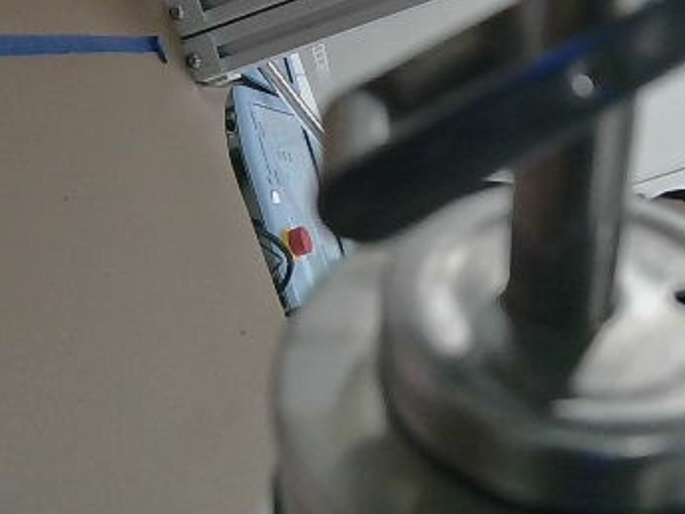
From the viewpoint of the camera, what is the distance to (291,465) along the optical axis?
5.38 inches

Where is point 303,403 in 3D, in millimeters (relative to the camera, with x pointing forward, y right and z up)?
(142, -6, -22)

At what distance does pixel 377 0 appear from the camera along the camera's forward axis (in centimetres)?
56.6

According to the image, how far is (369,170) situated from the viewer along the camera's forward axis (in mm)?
128

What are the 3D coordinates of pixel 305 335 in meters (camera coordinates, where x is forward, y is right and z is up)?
(0.152, -0.006, -0.013)

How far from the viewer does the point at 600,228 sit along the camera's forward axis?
12.7 centimetres

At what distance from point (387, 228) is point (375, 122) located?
0.01 metres

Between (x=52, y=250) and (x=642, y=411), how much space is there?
34.0 cm

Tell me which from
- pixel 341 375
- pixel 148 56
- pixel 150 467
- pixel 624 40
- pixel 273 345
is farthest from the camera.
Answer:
pixel 273 345

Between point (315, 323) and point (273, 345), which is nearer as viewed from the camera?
point (315, 323)

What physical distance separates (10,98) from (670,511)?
366 millimetres

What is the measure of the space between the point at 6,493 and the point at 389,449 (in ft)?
0.84

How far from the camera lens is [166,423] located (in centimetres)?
46.7

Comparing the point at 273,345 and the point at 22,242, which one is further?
the point at 273,345

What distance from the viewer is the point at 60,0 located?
1.581 ft

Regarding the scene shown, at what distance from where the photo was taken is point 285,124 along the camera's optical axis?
104.8 cm

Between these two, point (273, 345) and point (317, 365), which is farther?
point (273, 345)

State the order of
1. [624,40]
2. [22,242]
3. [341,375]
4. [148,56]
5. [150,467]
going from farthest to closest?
[148,56] → [150,467] → [22,242] → [341,375] → [624,40]

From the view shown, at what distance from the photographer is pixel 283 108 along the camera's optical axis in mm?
1056

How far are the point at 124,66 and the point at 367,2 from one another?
153 mm

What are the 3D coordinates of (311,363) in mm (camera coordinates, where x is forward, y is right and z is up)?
(147, -5, -16)

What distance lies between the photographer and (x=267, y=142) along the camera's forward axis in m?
0.96

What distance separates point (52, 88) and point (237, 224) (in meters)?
0.19
